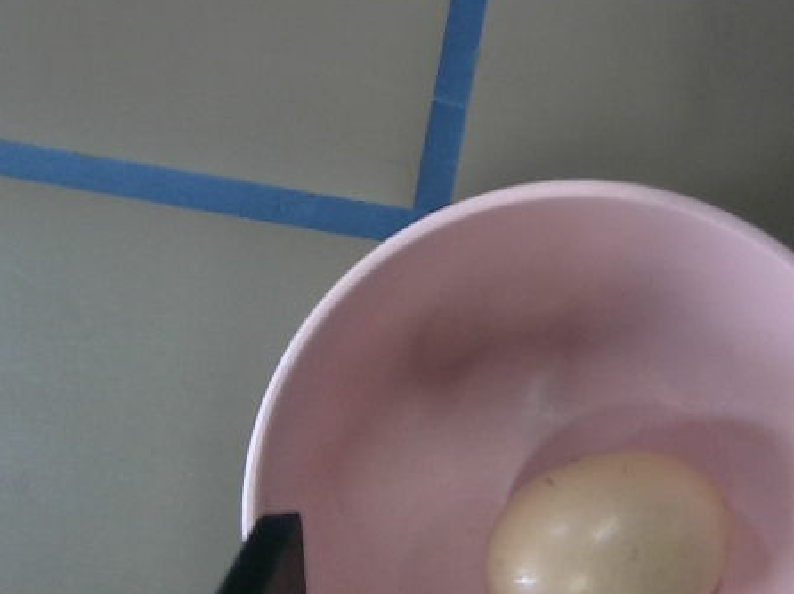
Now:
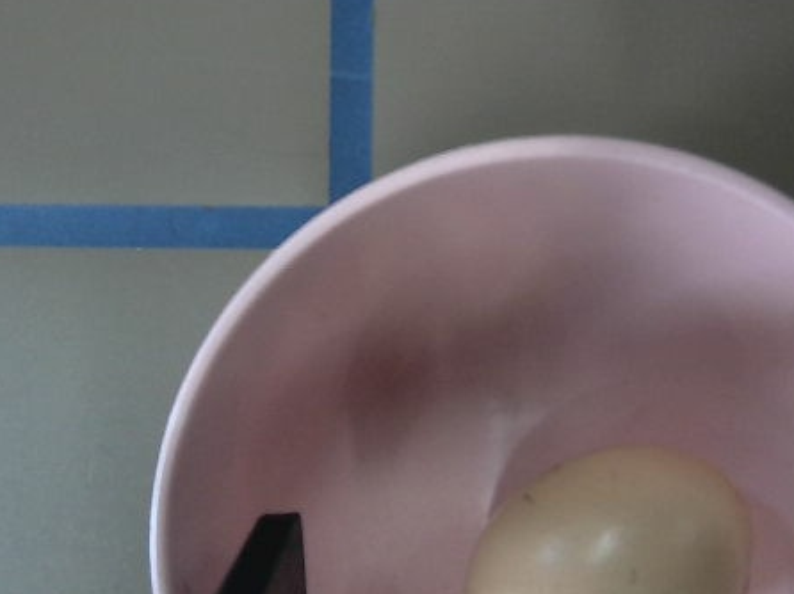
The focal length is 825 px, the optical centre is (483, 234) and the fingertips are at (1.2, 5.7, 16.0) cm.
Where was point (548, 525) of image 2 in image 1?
[564, 505]
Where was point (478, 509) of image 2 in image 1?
[502, 484]
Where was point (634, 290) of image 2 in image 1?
[663, 321]
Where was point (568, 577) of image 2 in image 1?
[577, 549]
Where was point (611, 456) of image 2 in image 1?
[623, 455]
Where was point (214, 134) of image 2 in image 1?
[325, 133]
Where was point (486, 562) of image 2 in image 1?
[507, 530]
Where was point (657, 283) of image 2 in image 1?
[684, 318]
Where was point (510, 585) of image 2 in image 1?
[525, 551]
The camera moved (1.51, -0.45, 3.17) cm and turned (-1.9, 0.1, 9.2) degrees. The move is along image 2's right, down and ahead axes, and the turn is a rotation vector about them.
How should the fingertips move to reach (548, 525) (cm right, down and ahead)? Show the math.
In image 1: (564, 505)
Lens distortion: small
With the camera's turn undone = (564, 505) rotated by (1.9, -0.1, -9.2) degrees = (601, 459)
Disparity in y = 459 − 525 = -66 px
Pixels from centre = 459 − 234 = 225 px
Depth = (focal length × move down − pixels from centre × move ahead) ÷ disparity = (825 × (-0.45) − 225 × 3.17) ÷ (-66) = (-371.25 − 713.25) ÷ (-66) = -1084.5 ÷ (-66) = 16.4 cm
Right of the camera = (x − centre x) × depth ÷ focal length = (548 − 483) × 16.4 ÷ 825 = 1.3 cm
Down from the camera = (y − centre y) × depth ÷ focal length = (525 − 234) × 16.4 ÷ 825 = 5.8 cm
Offset = (right, down, depth) − fingertips = (1.3, 5.8, 16.4) − (1.2, 5.7, 16.0) = (0.1, 0.1, 0.4) cm
Would closing now pinch that exact spot? yes
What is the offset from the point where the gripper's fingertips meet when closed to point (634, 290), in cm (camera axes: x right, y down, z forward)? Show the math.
In image 1: (663, 321)
Lens distortion: small
With the camera's turn undone = (663, 321) rotated by (1.9, -0.1, -9.2) degrees = (670, 264)
Disparity in x = 670 − 634 = 36 px
Pixels from centre = 670 − 483 = 187 px
Depth = (focal length × move right − pixels from centre × move ahead) ÷ disparity = (825 × 1.51 − 187 × 3.17) ÷ 36 = (1245.75 − 592.79) ÷ 36 = 652.96 ÷ 36 = 18.1 cm
Right of the camera = (x − centre x) × depth ÷ focal length = (634 − 483) × 18.1 ÷ 825 = 3.3 cm
Down from the camera = (y − centre y) × depth ÷ focal length = (290 − 234) × 18.1 ÷ 825 = 1.2 cm
Offset = (right, down, depth) − fingertips = (3.3, 1.2, 18.1) − (1.2, 5.7, 16.0) = (2.1, -4.5, 2.1) cm
Would closing now pinch that exact spot? no
